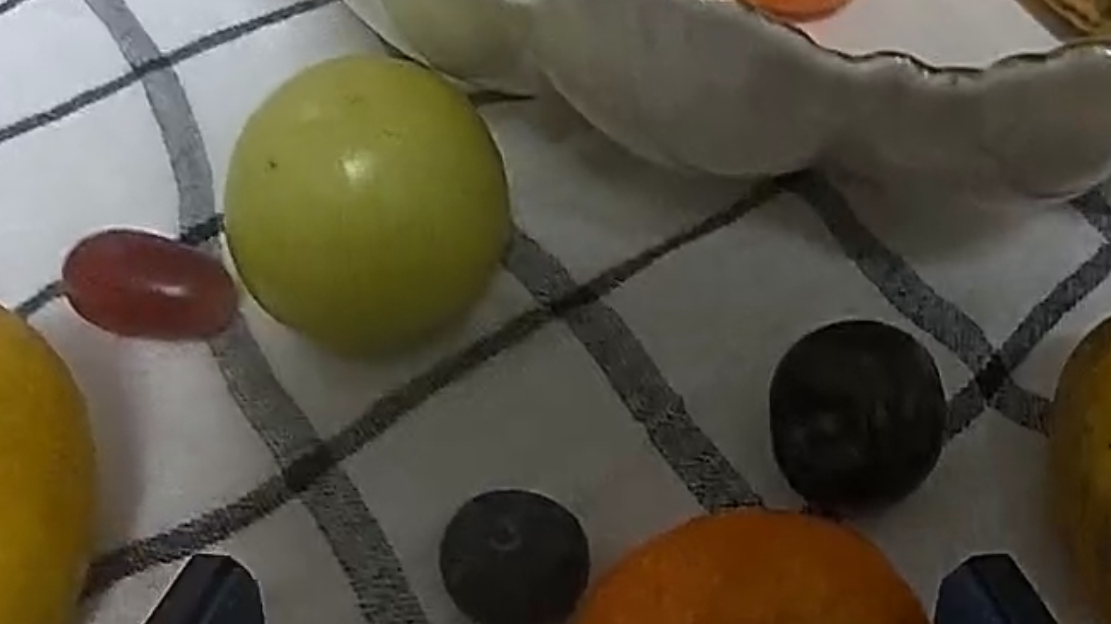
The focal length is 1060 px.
Does hugging the left side of the frame give less or more clearance from the green apple than hugging the right side? Less
Seen through the front of a slide of this image, which side holds the green apple, left or right? Left
